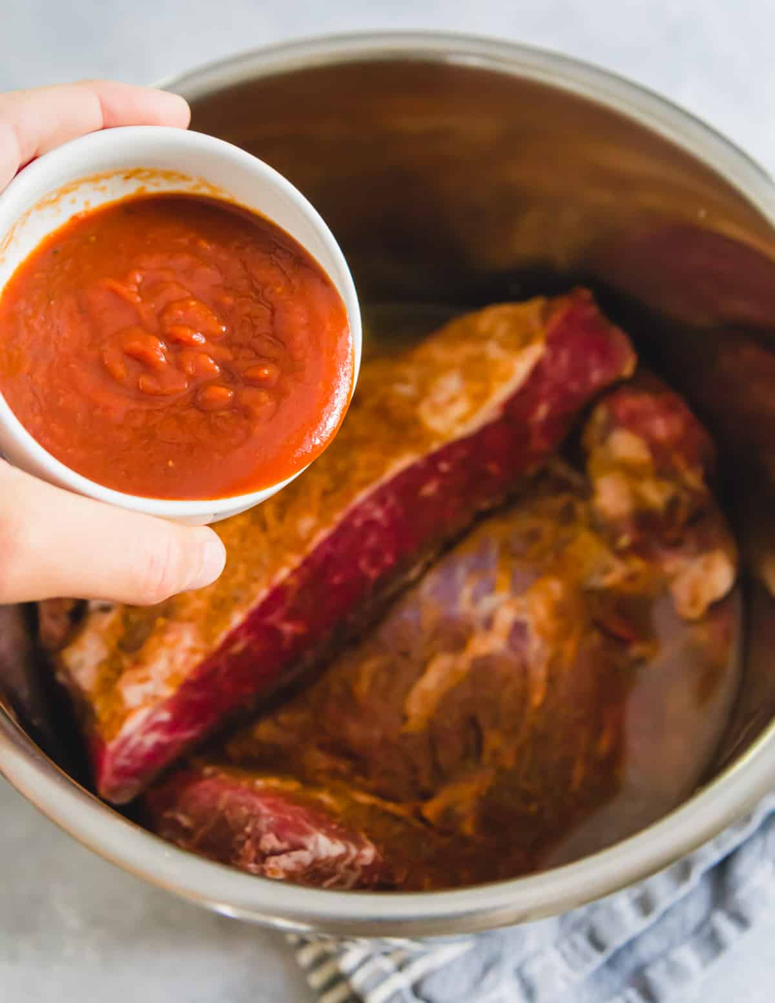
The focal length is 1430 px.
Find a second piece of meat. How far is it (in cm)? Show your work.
Pixel: (493, 669)
Opposite edges: (273, 874), (710, 464)
Span in the image = sqrt((710 - 273)^2 + (874 - 464)^2) = 599 px
Physical span ≈ 16.0 cm
Depth = focal length * physical span / span in the image = 1430 * 16.0 / 599 = 38.2 cm
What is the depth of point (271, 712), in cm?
38.2
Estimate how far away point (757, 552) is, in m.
0.40
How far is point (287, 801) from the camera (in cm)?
35.0
